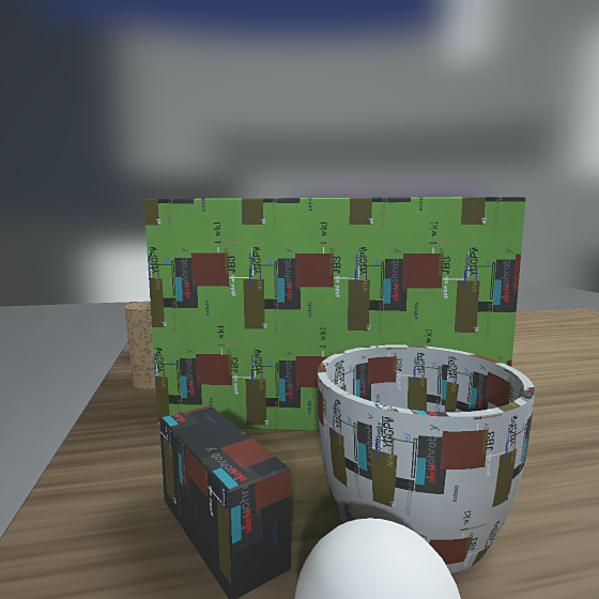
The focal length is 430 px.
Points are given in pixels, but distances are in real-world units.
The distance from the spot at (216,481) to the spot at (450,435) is 0.09 m.
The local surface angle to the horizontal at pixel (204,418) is 0°.
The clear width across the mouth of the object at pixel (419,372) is 0.09 m.
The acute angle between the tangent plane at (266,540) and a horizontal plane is 90°.
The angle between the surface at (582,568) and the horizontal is 0°.
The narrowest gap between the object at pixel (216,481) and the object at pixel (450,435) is 0.02 m.
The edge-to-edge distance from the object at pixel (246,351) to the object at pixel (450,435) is 0.04 m.
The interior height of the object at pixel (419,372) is 0.08 m.
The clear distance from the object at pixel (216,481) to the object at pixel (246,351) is 0.07 m.
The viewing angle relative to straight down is 80°.
